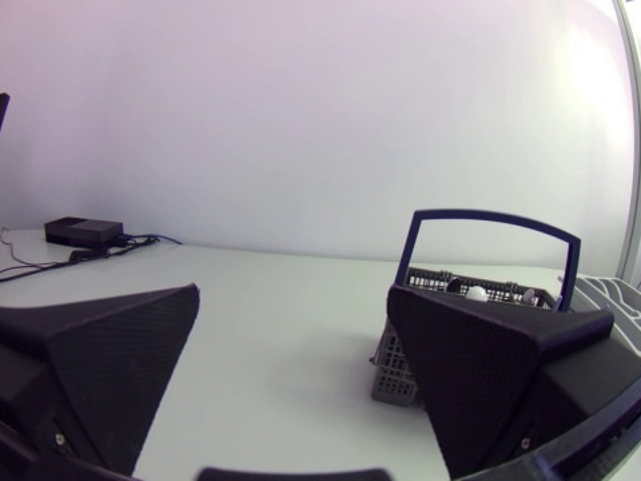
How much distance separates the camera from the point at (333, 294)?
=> 0.584 m
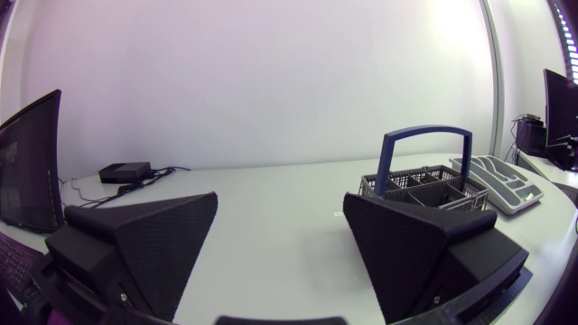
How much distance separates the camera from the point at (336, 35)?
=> 0.698 m
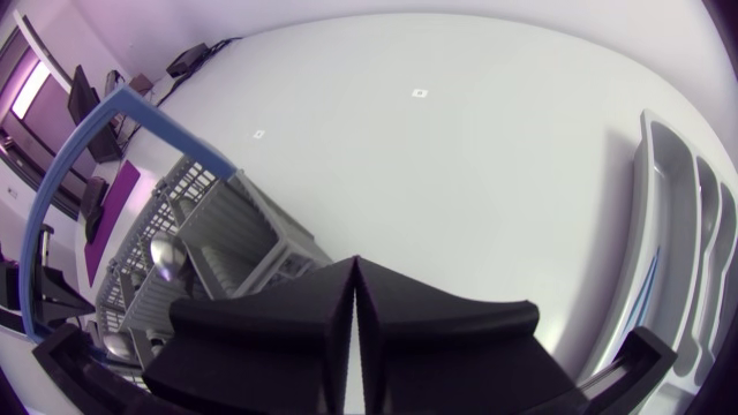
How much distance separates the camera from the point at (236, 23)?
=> 0.668 m
